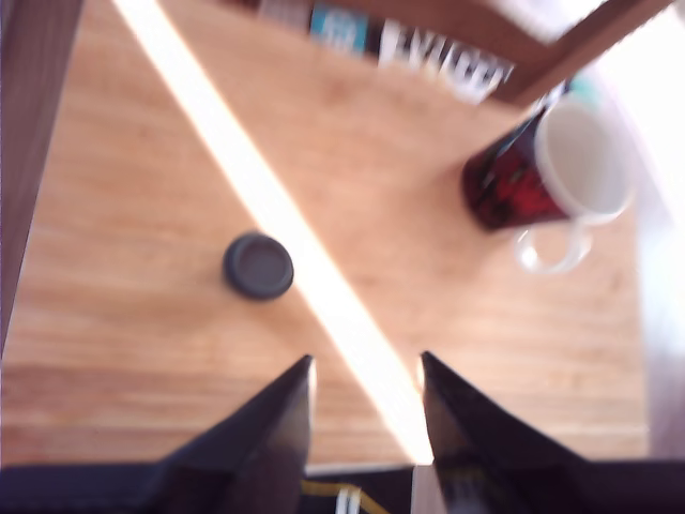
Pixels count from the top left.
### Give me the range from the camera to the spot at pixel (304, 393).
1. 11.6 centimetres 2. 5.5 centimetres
1

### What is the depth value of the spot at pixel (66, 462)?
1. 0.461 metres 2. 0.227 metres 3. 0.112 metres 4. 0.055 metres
2

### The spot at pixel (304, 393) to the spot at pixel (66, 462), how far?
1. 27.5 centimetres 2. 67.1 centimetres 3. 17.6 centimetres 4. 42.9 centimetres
3

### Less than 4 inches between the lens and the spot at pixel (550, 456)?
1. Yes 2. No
1

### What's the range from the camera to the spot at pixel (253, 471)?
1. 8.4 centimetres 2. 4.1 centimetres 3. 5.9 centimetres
1

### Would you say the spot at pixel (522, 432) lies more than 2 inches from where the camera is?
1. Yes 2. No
1

